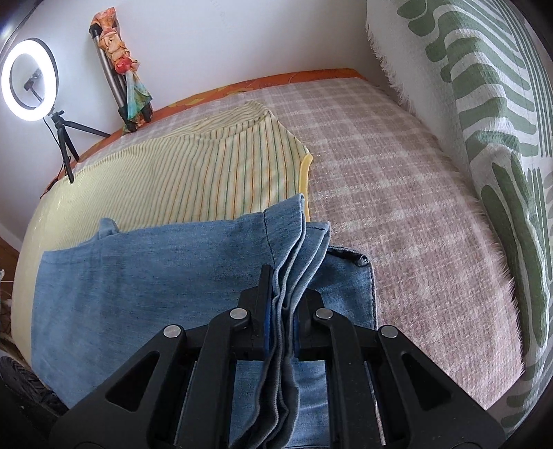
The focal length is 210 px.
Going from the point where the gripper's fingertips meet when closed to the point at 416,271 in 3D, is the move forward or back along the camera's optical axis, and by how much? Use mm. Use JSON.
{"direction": "forward", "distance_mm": 22}

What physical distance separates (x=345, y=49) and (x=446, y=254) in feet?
1.554

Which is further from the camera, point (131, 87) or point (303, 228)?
point (131, 87)

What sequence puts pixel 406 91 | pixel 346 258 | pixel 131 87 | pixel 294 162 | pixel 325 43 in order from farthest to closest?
pixel 325 43
pixel 131 87
pixel 406 91
pixel 294 162
pixel 346 258

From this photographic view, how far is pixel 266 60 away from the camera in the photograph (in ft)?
1.244

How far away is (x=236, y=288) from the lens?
122mm

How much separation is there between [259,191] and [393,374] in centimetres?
19.2

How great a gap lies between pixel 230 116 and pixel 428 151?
293 mm

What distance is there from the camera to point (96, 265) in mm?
153

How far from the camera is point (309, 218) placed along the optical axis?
0.637ft

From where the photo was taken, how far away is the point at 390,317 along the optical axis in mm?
136

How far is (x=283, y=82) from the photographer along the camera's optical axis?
0.381 metres

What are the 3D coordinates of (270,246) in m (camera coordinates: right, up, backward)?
(-0.004, -0.017, -0.125)

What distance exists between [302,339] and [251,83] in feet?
1.582

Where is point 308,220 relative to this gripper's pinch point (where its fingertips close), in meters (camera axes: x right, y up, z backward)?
(0.027, 0.034, -0.061)

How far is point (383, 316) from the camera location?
138mm

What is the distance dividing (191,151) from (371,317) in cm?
28.3

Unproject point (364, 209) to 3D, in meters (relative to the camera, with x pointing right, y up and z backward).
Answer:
(0.083, 0.008, -0.191)

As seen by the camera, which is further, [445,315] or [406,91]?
[406,91]

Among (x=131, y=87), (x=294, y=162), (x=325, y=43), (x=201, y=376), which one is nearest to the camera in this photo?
(x=201, y=376)

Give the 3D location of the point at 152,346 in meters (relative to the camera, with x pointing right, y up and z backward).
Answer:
(-0.045, -0.046, -0.057)

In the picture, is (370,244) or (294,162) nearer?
(370,244)

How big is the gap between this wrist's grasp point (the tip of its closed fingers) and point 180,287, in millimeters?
69

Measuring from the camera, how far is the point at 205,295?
125 millimetres

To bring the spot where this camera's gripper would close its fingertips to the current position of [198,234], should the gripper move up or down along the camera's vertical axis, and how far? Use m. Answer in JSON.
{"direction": "up", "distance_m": 0.025}

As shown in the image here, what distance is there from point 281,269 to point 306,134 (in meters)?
0.205

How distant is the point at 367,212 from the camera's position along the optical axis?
0.620 feet
